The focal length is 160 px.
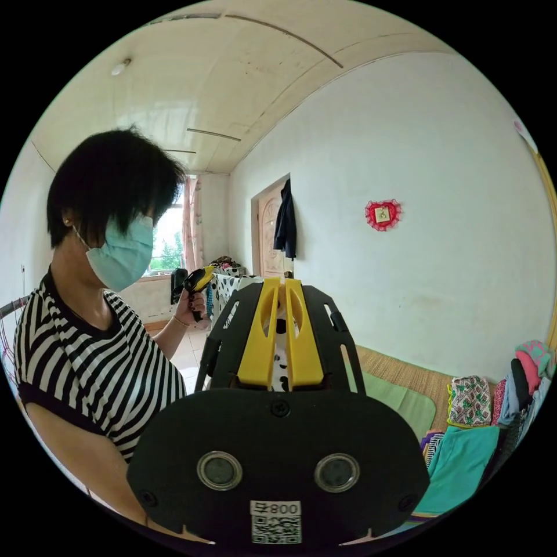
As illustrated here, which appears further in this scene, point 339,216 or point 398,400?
point 339,216

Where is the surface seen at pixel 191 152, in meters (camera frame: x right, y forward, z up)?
(-1.541, 2.001, 2.232)

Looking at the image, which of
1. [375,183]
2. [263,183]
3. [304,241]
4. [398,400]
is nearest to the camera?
[398,400]

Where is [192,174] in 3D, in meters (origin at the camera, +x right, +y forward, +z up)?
(-1.806, 2.591, 2.213)

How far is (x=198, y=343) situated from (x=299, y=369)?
286.3 centimetres

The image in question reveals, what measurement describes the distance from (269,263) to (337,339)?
226.7 centimetres

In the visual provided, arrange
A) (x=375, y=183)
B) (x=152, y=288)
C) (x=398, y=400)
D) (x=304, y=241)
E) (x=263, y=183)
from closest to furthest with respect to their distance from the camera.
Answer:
(x=398, y=400), (x=375, y=183), (x=304, y=241), (x=263, y=183), (x=152, y=288)

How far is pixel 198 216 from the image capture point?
111.18 inches

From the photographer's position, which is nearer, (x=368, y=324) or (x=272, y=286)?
(x=272, y=286)

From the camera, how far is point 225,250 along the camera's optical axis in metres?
3.253

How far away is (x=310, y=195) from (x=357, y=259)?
77.5cm

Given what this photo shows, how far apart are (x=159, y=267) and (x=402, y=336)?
3.797 m

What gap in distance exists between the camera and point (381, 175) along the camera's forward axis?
865 mm

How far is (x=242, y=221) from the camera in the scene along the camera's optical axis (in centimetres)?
269.8

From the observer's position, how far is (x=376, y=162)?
0.860 meters

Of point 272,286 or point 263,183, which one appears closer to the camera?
point 272,286

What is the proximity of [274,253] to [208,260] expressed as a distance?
65.45 inches

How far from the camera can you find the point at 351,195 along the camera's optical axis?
3.583 feet

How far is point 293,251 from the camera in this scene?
166.3 cm

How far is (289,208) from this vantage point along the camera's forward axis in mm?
1623

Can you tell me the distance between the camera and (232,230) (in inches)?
121.93

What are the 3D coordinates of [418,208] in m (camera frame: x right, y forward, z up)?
(0.852, 0.727, 0.462)

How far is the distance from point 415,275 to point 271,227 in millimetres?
1784
